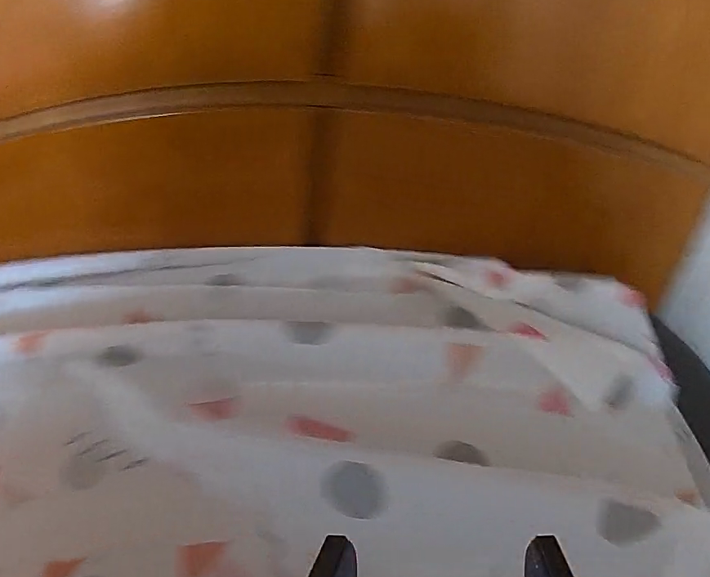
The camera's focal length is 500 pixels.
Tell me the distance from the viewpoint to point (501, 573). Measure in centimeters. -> Point (501, 573) sits about 20.9 centimeters away.
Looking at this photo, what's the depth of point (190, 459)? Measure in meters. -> Its depth is about 0.270 meters.
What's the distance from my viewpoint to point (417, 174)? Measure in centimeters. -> Around 41.0 centimeters.
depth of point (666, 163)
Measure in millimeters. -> About 402 millimeters.
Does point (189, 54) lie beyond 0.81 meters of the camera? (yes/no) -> No
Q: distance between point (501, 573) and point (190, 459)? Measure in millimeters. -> Looks like 184 millimeters.
